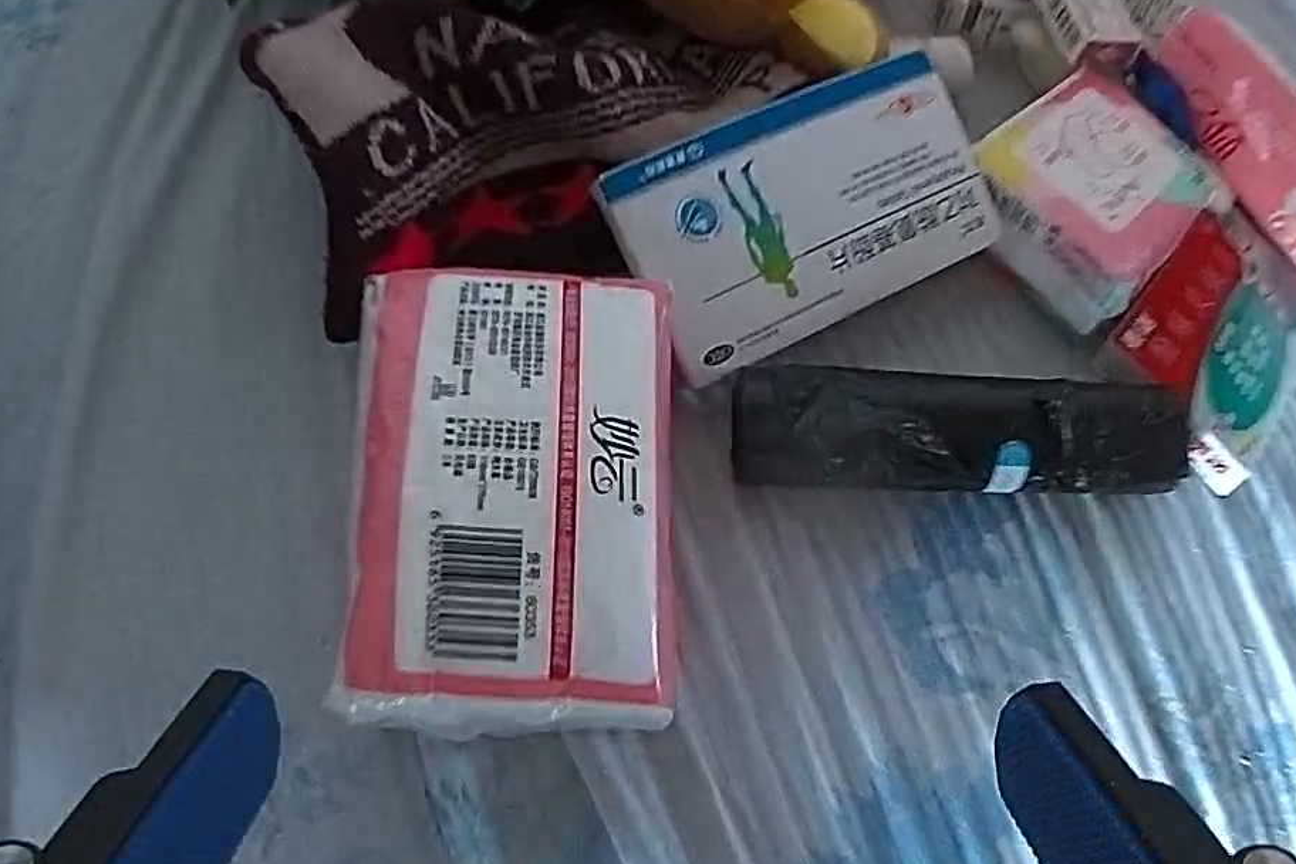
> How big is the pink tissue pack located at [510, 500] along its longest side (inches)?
approx. 4.5 inches
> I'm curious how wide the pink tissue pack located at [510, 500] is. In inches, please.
approx. 2.9 inches
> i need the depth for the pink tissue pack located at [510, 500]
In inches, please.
approx. 7.9 inches
